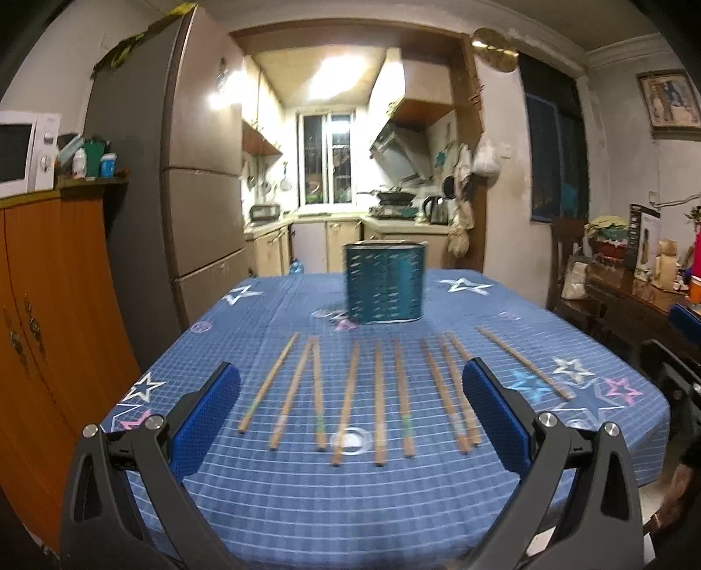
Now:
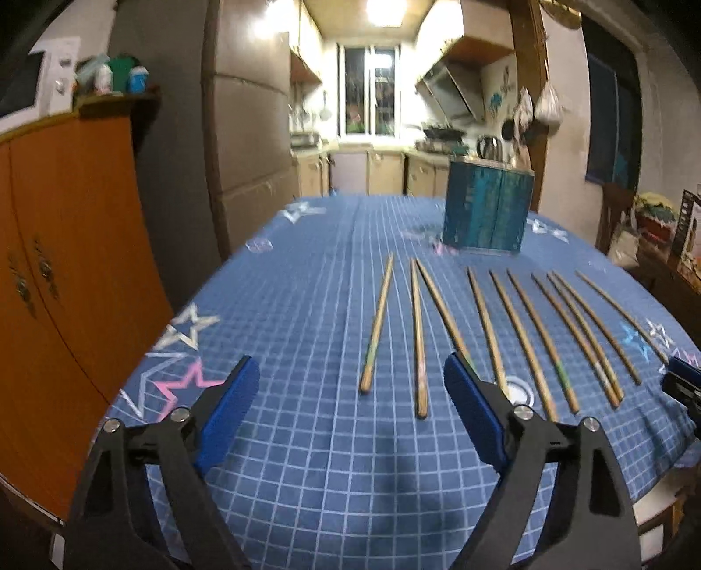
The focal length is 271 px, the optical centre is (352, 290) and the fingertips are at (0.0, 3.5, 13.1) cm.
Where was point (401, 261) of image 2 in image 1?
[302, 338]
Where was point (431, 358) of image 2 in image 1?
[294, 413]
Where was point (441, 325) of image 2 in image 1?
[310, 390]
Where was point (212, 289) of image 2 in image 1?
[163, 361]
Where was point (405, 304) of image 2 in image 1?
[289, 374]
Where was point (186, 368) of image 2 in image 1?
[140, 414]
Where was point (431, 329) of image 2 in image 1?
[301, 393]
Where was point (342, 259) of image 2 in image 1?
[258, 338]
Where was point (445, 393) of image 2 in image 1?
[293, 436]
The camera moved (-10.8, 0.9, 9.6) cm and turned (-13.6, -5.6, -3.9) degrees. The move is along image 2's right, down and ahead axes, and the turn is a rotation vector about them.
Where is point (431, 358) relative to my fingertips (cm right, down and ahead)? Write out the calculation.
In image 1: (294, 413)
Lens distortion: too large to triangulate
Depth ~ 20.8 cm
Right of the camera ~ 6.4 cm
Down from the camera ~ 5.6 cm
Offset = (right, down, depth) - fingertips = (6.4, 5.6, 20.8) - (0.0, 3.5, 13.1) = (6.4, 2.1, 7.7) cm
Between the fingers? no
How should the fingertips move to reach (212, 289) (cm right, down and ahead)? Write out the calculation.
In image 1: (163, 361)
Lens distortion: too large to triangulate
Depth ~ 30.6 cm
Right of the camera ~ -17.5 cm
Down from the camera ~ -0.1 cm
Offset = (right, down, depth) - fingertips = (-17.5, -0.1, 30.6) - (0.0, 3.5, 13.1) = (-17.5, -3.6, 17.5) cm
Between the fingers? no
